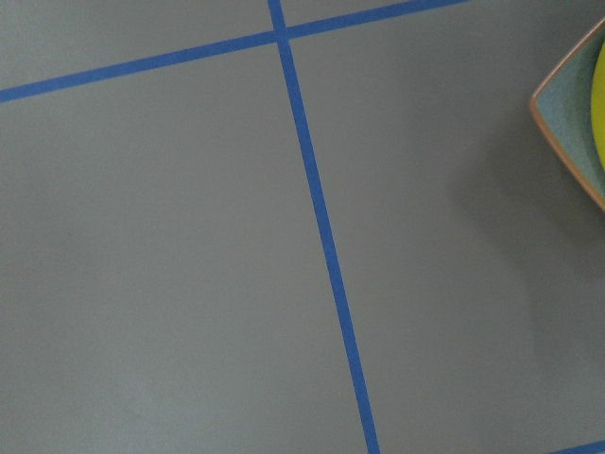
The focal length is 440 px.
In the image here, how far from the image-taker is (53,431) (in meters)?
0.37

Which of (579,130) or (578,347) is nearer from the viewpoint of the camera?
(579,130)

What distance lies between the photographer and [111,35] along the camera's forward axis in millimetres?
349

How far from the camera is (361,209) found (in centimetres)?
35.9

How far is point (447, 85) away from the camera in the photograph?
352mm

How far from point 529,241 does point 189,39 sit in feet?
1.05

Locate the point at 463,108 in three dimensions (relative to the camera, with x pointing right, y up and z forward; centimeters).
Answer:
(13.0, 9.7, 35.3)

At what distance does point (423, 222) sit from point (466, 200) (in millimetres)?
39

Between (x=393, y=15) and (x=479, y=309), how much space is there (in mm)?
249

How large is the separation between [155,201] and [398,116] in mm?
209

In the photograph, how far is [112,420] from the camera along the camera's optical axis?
37.0cm

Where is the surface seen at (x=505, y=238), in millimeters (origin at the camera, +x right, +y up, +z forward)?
(166, -8, 360)

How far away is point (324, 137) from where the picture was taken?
0.35 meters

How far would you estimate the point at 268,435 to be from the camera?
371mm

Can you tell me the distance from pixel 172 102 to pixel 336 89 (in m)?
0.13

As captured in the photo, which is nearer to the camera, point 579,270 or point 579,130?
point 579,130

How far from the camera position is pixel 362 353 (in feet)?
1.20

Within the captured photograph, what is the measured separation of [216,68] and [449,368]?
312 millimetres

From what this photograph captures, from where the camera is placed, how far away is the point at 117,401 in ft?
1.21

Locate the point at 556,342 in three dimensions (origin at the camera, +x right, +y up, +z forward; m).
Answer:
(0.212, -0.095, 0.366)
